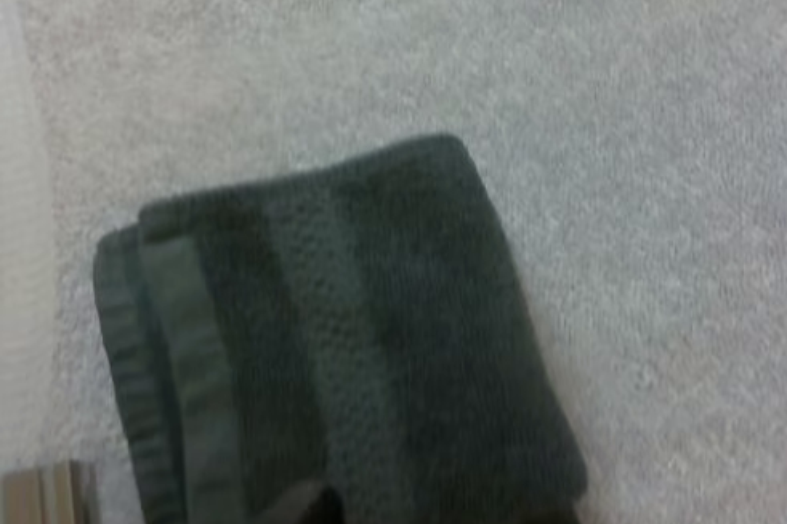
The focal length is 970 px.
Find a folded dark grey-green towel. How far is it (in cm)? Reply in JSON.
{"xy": [335, 358], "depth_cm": 32.7}
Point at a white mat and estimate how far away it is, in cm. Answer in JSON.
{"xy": [771, 135], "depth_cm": 37.3}
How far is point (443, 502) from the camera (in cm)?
30.6
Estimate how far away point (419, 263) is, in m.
0.33
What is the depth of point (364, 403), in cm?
32.0
